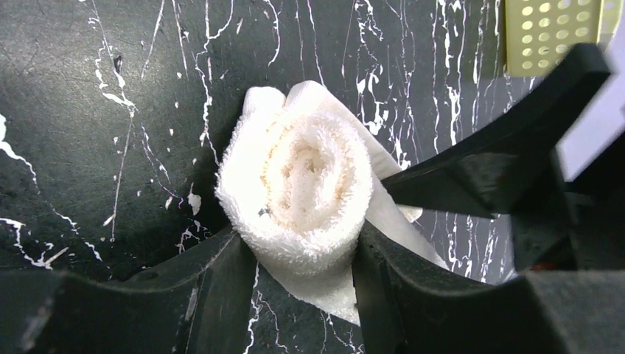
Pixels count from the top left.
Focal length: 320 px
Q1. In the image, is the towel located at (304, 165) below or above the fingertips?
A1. above

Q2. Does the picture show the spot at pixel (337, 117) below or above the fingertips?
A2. above

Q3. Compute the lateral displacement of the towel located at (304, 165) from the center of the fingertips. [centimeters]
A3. 0.1 right

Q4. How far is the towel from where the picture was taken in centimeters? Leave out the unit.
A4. 12.6

